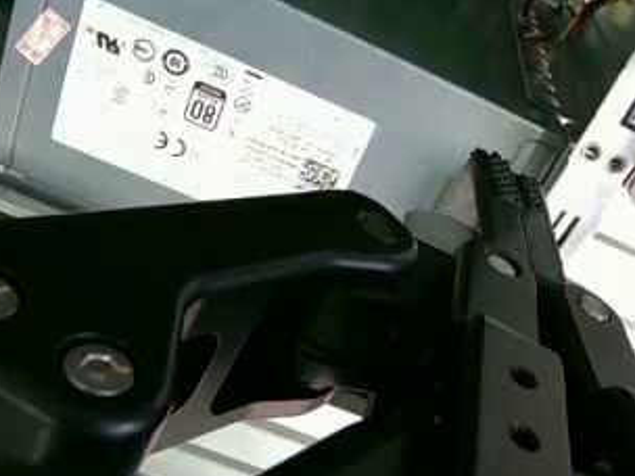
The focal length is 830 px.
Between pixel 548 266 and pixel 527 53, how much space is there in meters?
0.143

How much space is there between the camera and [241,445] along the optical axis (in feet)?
1.645

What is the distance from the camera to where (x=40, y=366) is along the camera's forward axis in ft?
0.245

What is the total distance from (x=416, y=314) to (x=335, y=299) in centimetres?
1.2

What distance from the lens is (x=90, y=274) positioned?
87mm

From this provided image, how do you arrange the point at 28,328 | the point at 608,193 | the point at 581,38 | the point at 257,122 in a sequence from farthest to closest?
the point at 581,38, the point at 257,122, the point at 608,193, the point at 28,328

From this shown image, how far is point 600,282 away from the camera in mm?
411

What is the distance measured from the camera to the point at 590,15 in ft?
0.825

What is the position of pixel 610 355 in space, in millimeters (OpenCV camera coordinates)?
(41, 16, 110)

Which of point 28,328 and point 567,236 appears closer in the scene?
point 28,328

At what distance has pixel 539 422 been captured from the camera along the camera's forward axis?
84mm

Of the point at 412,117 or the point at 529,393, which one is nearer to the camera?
the point at 529,393

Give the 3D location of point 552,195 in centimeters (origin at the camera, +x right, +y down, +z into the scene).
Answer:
(5.9, -1.1, 20.3)

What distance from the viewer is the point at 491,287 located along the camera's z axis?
0.113 meters

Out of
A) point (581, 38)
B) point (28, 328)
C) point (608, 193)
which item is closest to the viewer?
point (28, 328)

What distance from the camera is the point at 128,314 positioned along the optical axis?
0.084 meters

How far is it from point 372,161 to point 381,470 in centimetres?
14.7

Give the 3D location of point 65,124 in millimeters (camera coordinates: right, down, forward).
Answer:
(-66, -30, 231)

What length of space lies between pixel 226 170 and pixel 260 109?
2.1 centimetres

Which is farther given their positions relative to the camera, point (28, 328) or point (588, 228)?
point (588, 228)

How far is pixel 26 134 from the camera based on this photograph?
0.235 m

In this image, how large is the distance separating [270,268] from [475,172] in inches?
2.64
